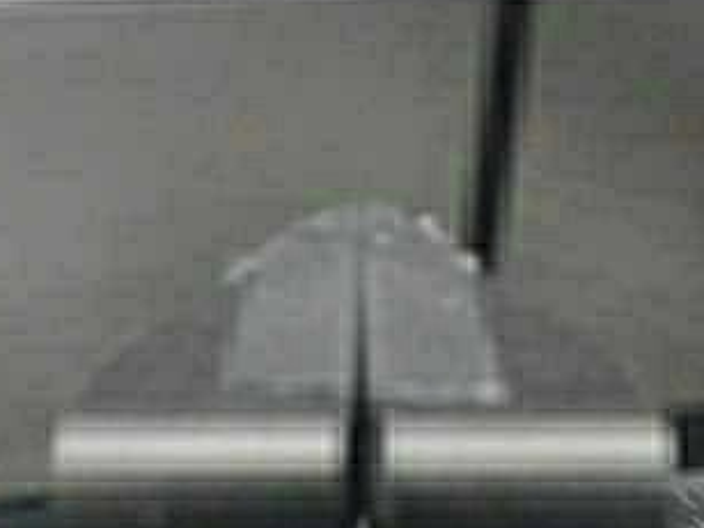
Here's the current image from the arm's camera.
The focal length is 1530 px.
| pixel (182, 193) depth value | 105.6 cm |
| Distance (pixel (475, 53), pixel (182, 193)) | 22.4 cm |
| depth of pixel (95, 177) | 103.0 cm |
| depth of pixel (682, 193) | 116.8 cm |
